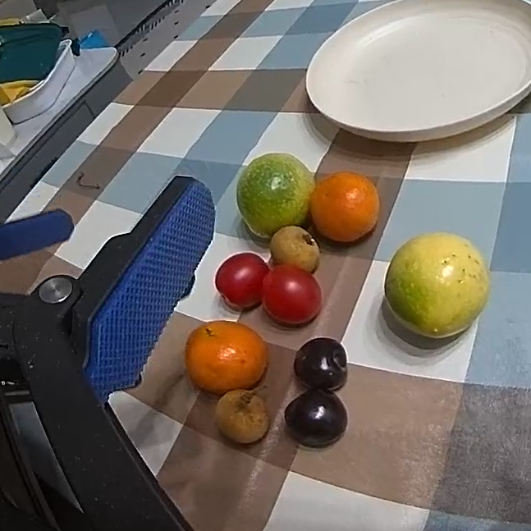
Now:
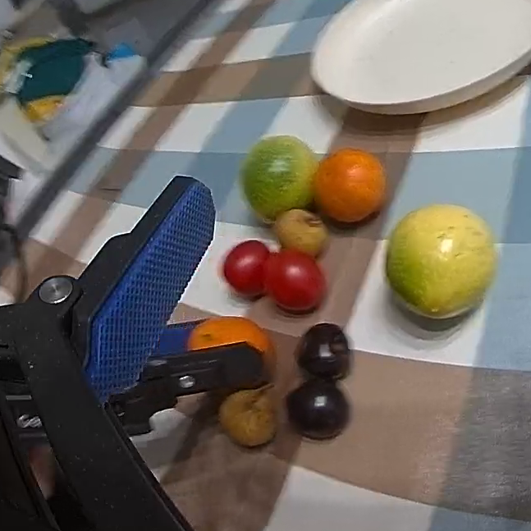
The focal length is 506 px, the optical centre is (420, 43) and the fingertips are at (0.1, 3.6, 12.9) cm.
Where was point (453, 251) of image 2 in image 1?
[454, 277]
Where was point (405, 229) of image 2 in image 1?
[408, 253]
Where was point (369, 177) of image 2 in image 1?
[367, 201]
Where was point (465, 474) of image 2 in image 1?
[457, 481]
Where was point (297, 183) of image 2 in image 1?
[295, 201]
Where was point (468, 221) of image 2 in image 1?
[468, 249]
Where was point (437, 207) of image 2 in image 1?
[439, 235]
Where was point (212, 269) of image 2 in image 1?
[207, 279]
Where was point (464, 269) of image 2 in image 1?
[465, 294]
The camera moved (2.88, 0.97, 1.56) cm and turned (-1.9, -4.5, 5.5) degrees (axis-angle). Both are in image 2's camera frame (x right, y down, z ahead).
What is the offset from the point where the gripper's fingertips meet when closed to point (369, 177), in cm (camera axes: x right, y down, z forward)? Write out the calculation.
In image 1: (367, 201)
Lens distortion: small
With the camera's turn undone = (367, 201) rotated by (1.9, 4.5, -5.5) degrees = (422, 185)
Parallax in x = 422 - 369 = 53 px
Pixels from centre = 422 - 420 = 2 px
Depth = (focal length * move right - pixels from centre * move ahead) / parallax = (506 * 2.88 - 2 * 1.56) / 53 = (1457.28 - 3.12) / 53 = 1454.16 / 53 = 27.4 cm
Right of the camera ≈ -2.8 cm
Down from the camera ≈ 7.5 cm
From the fingertips = (right, down, depth) - fingertips = (-2.8, 7.5, 27.4) - (0.1, 3.6, 12.9) = (-2.9, 3.9, 14.5) cm
Would the fingertips close on that exact spot? no
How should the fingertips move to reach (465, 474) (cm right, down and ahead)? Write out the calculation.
In image 1: (457, 481)
Lens distortion: too large to triangulate
Estimated depth ≈ 14.4 cm
Right of the camera ≈ 1.8 cm
Down from the camera ≈ 17.0 cm
From the fingertips = (right, down, depth) - fingertips = (1.8, 17.0, 14.4) - (0.1, 3.6, 12.9) = (1.7, 13.4, 1.5) cm
Would the fingertips close on that exact spot? no
